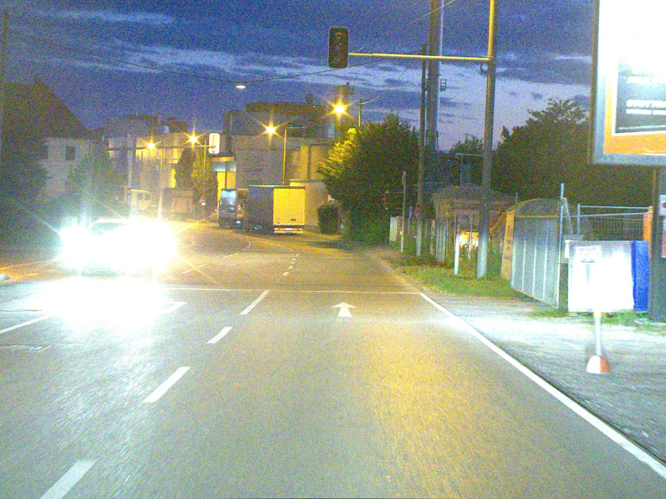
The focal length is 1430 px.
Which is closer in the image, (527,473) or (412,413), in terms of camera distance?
(527,473)

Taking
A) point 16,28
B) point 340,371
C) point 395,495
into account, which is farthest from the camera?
point 16,28

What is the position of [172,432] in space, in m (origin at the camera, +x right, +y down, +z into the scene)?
(-1.18, 1.33, 10.45)

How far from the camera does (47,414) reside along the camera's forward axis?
37.2 ft

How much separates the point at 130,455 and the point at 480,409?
12.8 feet

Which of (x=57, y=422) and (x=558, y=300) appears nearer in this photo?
(x=57, y=422)

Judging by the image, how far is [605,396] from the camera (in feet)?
45.1

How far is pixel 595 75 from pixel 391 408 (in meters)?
11.9

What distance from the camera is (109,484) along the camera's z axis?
8.34m

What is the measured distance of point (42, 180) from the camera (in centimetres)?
7410

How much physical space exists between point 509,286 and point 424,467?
24828mm

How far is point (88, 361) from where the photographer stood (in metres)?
15.8

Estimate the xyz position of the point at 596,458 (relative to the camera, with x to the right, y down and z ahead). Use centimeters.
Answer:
(179, 141, 968)

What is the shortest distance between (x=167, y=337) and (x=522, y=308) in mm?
10946

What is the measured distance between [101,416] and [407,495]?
3.88 m

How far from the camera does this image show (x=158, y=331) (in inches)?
786

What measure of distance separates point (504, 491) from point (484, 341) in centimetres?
1125

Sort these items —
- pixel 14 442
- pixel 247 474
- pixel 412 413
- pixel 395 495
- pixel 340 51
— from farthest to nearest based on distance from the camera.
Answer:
pixel 340 51 > pixel 412 413 > pixel 14 442 > pixel 247 474 > pixel 395 495

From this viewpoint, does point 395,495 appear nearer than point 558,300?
Yes

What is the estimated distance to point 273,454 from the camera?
31.7 ft

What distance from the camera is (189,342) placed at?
60.7ft

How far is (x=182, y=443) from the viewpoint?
996cm

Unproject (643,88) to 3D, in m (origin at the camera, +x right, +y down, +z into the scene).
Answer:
(4.91, -2.54, 22.61)
